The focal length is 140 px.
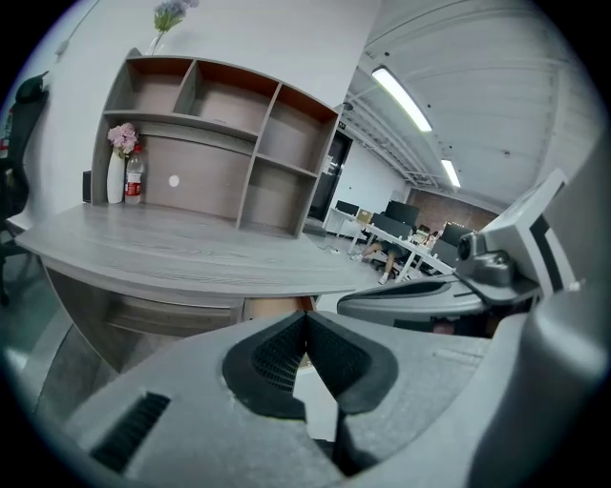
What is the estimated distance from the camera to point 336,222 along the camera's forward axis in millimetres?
3914

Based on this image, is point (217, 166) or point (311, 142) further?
point (311, 142)

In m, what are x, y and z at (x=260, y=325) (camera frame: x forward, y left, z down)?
(0.082, 0.029, 0.053)

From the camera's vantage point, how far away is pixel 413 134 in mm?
2231

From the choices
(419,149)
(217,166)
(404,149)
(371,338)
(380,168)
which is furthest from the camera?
(380,168)

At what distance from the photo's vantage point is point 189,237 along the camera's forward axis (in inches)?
13.11

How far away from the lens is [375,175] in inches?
157.63

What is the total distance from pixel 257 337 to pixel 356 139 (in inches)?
180.51

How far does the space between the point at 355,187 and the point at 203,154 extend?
410.7 centimetres

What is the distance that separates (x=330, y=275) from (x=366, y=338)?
0.357 meters

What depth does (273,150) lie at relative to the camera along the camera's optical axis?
21.23 inches

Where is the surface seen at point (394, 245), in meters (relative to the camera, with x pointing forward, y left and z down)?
(2.466, -1.685, 0.061)

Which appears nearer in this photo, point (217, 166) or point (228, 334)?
point (228, 334)

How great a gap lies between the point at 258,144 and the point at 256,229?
31.4 centimetres

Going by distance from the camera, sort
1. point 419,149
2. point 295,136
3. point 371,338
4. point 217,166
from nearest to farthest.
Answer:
point 371,338
point 217,166
point 295,136
point 419,149

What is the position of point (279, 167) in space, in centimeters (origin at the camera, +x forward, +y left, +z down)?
(53.4, 10.4, -30.1)

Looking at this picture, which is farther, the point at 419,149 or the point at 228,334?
the point at 419,149

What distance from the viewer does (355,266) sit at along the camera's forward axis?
8.270 feet

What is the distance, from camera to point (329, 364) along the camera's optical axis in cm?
7.5

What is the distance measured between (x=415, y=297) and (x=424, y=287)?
0.103 feet

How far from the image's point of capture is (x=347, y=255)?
290.4 cm

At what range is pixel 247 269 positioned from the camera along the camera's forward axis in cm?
31.3

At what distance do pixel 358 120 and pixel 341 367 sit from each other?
4.032m
